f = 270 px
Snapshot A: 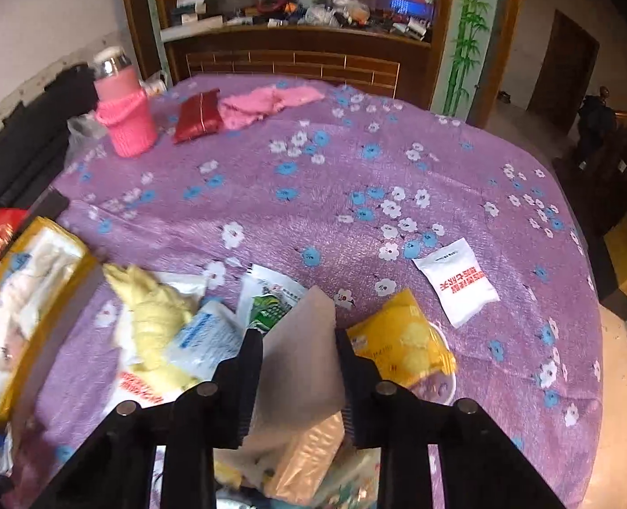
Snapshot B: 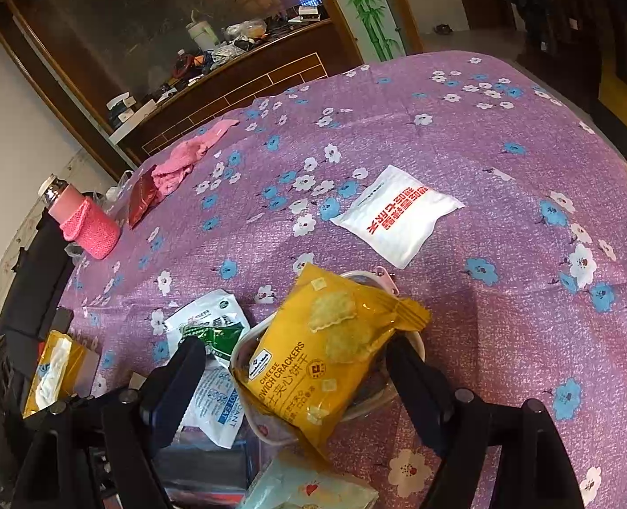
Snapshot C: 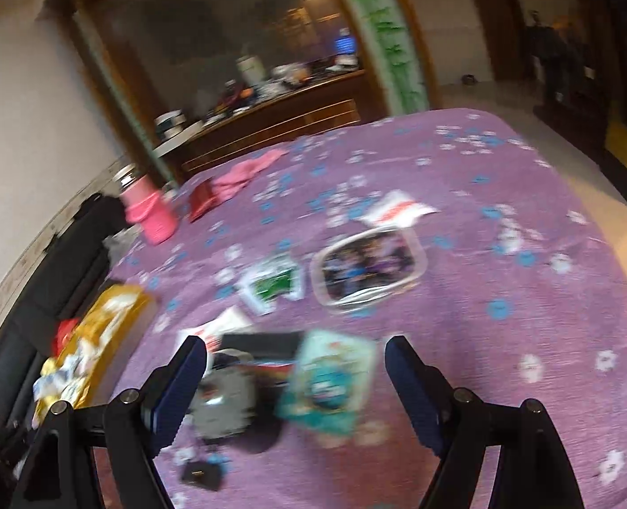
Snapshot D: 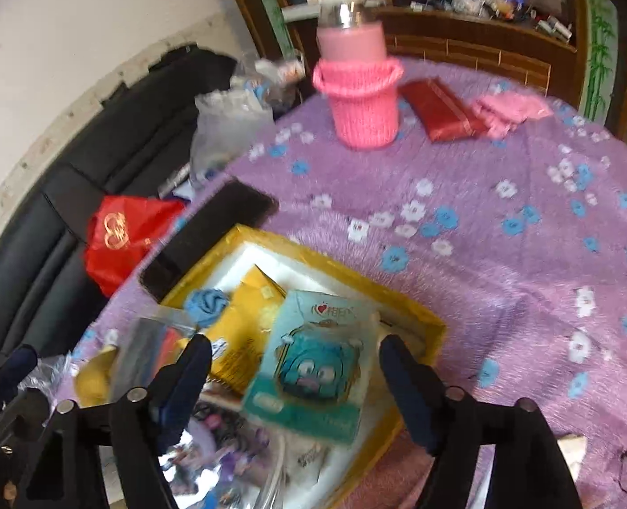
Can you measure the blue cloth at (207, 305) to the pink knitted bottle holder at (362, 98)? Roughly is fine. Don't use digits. Twenty-four centimetres.
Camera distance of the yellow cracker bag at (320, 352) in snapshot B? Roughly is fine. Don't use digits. Ten centimetres.
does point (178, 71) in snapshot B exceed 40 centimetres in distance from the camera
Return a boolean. True
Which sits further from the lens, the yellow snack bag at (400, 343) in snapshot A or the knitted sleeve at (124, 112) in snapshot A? The knitted sleeve.
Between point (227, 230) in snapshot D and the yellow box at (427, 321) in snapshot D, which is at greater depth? Point (227, 230) in snapshot D.
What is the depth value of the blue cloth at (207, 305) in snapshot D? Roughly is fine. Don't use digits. Nineteen centimetres.
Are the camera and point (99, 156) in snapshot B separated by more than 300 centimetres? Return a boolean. False
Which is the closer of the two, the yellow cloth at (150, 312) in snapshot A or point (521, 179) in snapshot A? The yellow cloth at (150, 312) in snapshot A.
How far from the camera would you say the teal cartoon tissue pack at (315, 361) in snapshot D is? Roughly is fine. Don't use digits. Twelve centimetres.
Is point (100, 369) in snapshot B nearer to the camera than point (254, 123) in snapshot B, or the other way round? Point (100, 369) in snapshot B.
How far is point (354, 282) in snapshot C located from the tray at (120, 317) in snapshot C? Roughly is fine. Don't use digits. Thirty-three centimetres.
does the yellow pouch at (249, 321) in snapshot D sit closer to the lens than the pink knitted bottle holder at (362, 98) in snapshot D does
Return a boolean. True
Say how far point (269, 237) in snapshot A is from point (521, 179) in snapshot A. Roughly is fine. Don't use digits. Forty-four centimetres.
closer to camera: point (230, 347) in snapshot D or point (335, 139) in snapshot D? Point (230, 347) in snapshot D.
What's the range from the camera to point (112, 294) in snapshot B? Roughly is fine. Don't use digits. Twenty-nine centimetres.
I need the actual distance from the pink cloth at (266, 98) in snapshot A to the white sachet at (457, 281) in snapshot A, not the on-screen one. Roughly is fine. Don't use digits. Thirty-eight centimetres.
